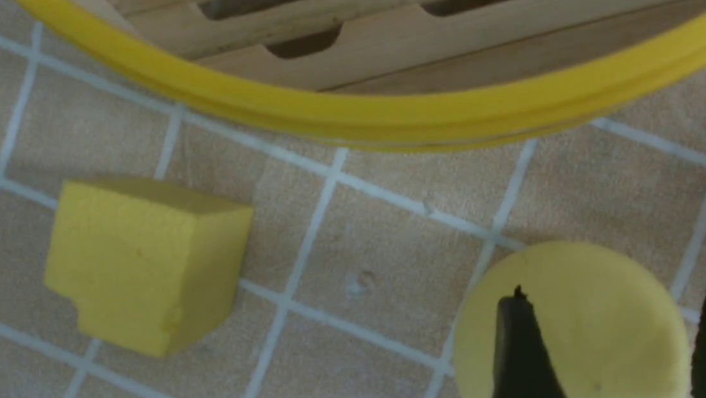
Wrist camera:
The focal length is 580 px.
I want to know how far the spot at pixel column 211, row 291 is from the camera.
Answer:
158 millimetres
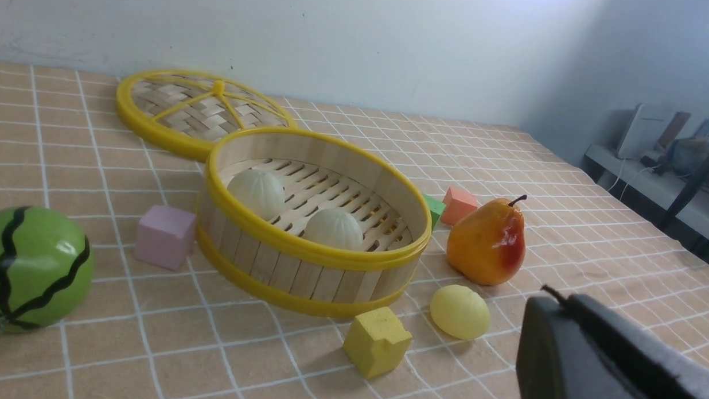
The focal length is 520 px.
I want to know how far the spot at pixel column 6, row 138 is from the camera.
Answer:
476 millimetres
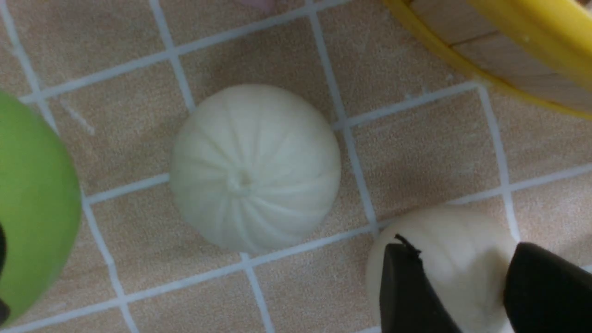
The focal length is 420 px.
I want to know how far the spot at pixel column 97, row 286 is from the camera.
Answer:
151 millimetres
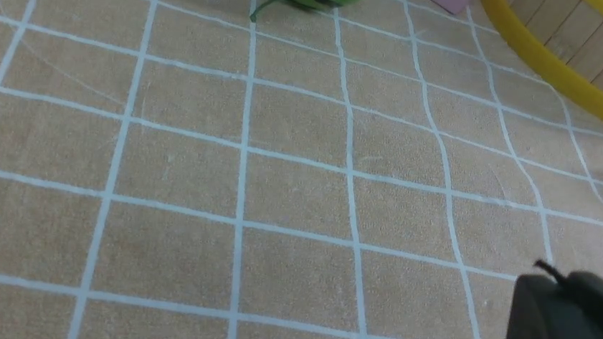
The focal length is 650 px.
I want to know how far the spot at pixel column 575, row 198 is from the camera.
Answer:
321 millimetres
